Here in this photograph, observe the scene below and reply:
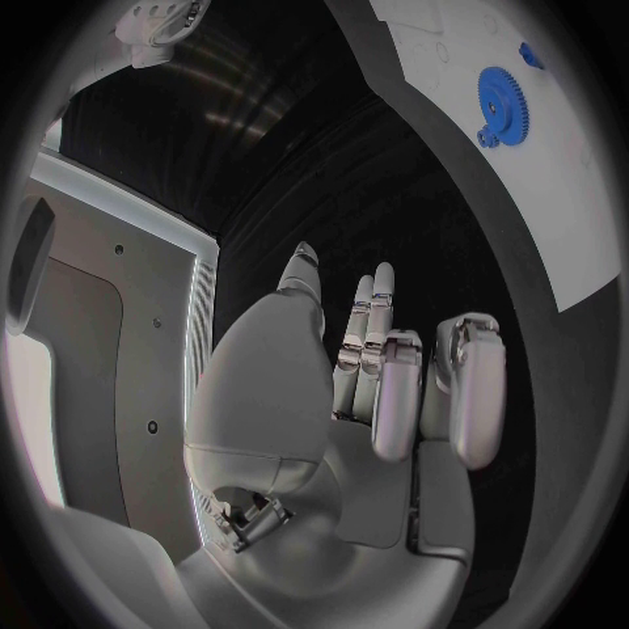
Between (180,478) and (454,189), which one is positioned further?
(180,478)

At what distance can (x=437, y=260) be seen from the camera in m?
0.455

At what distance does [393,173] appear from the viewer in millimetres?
566

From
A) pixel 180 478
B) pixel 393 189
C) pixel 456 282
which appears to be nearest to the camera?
pixel 456 282

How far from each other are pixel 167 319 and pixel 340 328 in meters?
1.270

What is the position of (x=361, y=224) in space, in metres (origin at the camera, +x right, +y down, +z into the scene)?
(0.169, -0.276, 0.630)

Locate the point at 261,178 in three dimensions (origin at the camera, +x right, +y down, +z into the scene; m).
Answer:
(-0.394, -0.780, 1.090)

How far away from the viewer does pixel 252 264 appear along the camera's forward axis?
41.13 inches

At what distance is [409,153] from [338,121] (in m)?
0.504

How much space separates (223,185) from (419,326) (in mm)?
1421

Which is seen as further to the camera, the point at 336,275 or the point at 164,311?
the point at 164,311

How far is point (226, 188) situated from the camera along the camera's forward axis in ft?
3.618

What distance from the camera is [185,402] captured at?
3.361 ft

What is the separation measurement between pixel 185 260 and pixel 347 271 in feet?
4.501

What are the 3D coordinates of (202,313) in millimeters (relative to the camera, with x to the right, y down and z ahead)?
(-925, -8, 1264)

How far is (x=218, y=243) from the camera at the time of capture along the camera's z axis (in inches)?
57.57

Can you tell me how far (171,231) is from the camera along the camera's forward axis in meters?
1.143

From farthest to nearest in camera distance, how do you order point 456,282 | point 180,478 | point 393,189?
point 180,478
point 393,189
point 456,282

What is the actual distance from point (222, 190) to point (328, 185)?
0.896m

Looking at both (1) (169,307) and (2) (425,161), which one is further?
(1) (169,307)

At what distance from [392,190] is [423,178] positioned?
4.92 inches

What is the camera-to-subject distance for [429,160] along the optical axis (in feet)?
1.579

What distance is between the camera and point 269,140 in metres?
0.886
